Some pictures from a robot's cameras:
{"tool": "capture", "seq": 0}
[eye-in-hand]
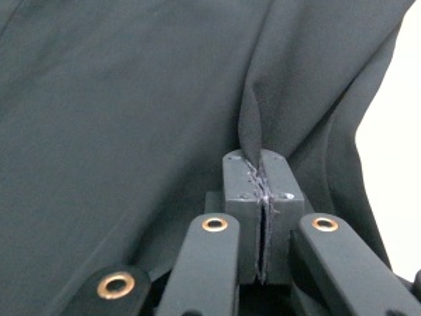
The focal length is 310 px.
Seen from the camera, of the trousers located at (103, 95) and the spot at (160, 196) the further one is the trousers located at (103, 95).
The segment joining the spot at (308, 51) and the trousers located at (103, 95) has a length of four inches.
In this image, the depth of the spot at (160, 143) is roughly six inches.
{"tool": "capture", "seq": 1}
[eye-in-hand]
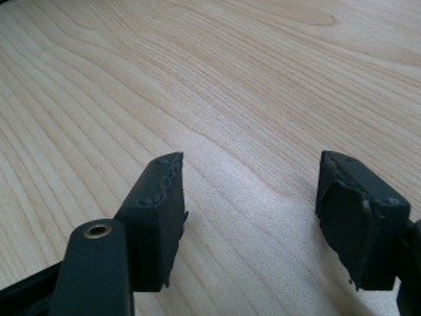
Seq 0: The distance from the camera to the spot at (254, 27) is six inches.
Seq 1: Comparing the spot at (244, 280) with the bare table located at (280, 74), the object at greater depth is the bare table located at (280, 74).
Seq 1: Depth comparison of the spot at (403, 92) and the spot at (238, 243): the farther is the spot at (403, 92).
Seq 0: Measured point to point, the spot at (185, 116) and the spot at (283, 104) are two inches apart.
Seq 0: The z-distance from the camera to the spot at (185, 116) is six inches.
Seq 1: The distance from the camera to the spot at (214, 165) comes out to five inches.
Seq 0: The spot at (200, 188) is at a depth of six inches.
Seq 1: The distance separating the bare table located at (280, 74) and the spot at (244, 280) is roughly four inches.
